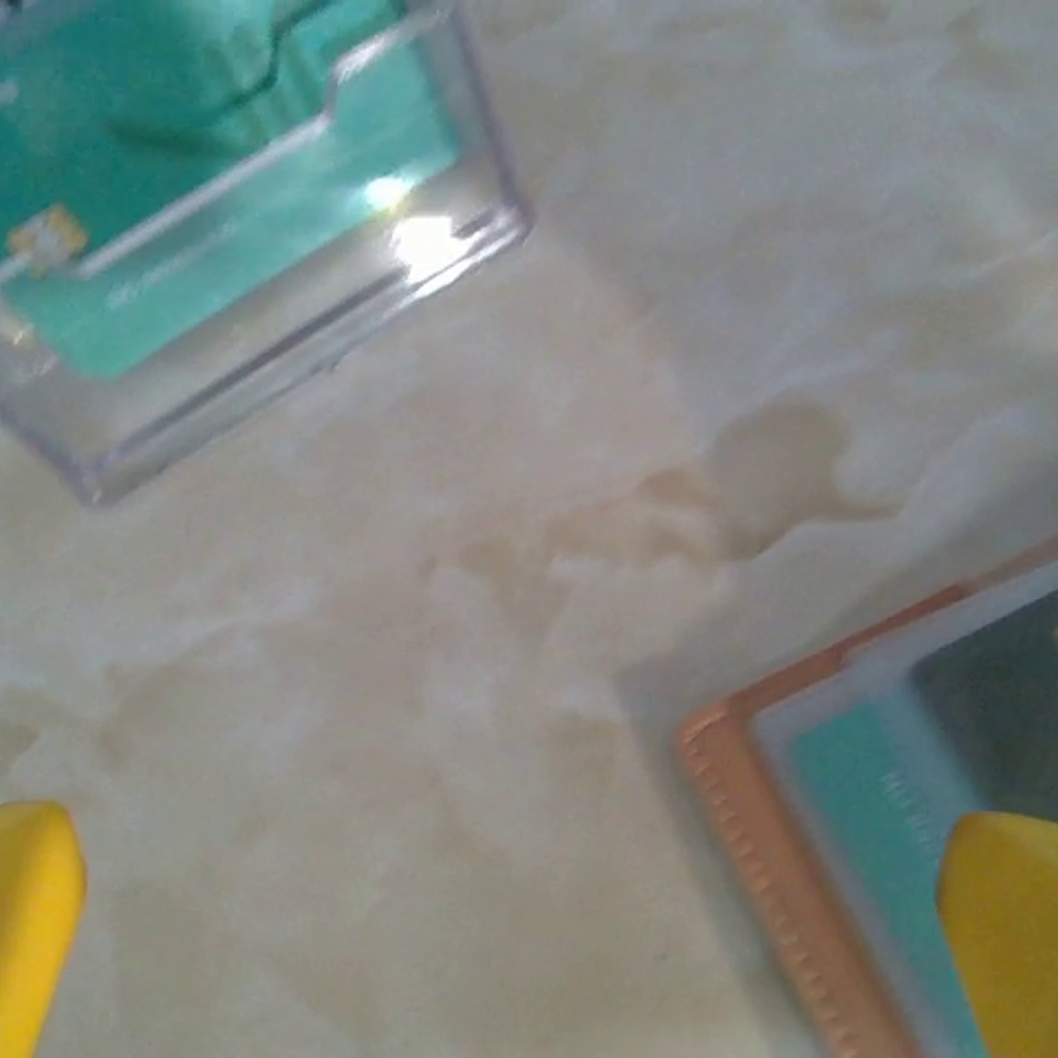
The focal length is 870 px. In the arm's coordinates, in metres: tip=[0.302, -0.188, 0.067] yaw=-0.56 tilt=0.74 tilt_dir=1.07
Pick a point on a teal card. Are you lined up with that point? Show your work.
Teal card: at (82, 115)
Where the gripper would land if lowered straight down: (524, 829)
Offset right in the picture ≈ -0.070 m
Offset up in the picture ≈ 0.110 m
Picture right, in the arm's axes = (cos(yaw), sin(yaw)) = (cos(-0.56), sin(-0.56)) = (0.847, -0.531)
Picture up, in the arm's axes = (-sin(yaw), cos(yaw)) = (0.531, 0.847)
Move = offset right × picture right + offset up × picture up = -0.070 × (0.847, -0.531) + 0.110 × (0.531, 0.847) = (-0.001, 0.130) m
New position = tip + move = (0.302, -0.188) + (-0.001, 0.130) = (0.301, -0.058) m
Length of the move = √((-0.001)² + 0.130²) = 0.130 m
Lined up (within 0.02 m)? 0.130 ≥ 0.02, so no
